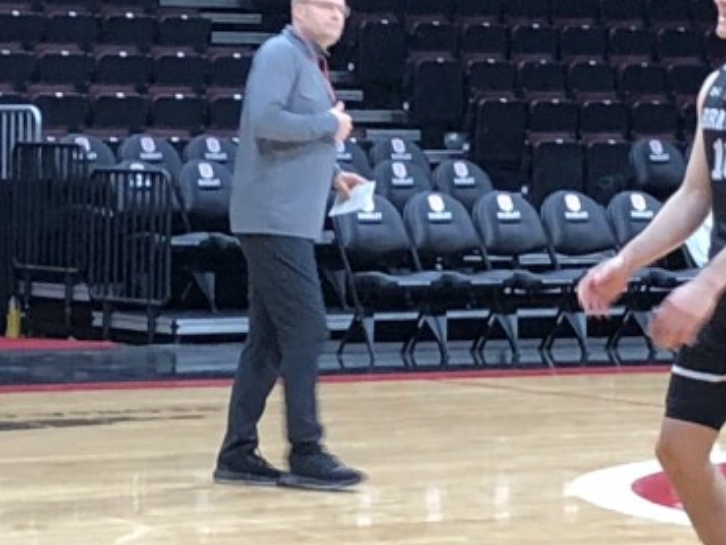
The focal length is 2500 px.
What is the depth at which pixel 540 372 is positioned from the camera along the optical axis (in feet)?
46.6

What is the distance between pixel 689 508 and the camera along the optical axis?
5.94 metres

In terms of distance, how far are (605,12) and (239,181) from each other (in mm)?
10325

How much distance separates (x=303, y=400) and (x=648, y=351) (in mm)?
6775

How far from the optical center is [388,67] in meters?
17.9

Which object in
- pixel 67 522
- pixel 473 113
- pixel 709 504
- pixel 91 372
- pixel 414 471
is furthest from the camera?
pixel 473 113

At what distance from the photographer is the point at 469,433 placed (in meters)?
11.0

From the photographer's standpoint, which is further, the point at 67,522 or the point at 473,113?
the point at 473,113

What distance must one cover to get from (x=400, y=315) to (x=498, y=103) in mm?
2628

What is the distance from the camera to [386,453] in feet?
33.5

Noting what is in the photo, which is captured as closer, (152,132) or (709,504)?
(709,504)

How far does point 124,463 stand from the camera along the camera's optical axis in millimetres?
9734

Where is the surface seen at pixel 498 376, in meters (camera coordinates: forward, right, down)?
(13.94, 0.75, 0.57)

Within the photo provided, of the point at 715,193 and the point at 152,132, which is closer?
the point at 715,193

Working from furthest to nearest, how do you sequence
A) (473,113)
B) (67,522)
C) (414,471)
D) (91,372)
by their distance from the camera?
1. (473,113)
2. (91,372)
3. (414,471)
4. (67,522)

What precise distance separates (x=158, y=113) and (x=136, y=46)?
3.61 ft

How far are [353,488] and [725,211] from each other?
3.43m

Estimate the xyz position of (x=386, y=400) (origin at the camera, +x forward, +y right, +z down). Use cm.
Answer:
(1245, 12, 63)

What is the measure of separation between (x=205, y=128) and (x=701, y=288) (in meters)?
10.6

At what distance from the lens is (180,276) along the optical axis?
14.9m

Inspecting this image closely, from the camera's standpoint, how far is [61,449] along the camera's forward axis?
1015 cm

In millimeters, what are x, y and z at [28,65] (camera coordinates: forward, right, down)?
(15800, -2126, -1312)

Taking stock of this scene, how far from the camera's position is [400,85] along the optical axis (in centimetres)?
1809
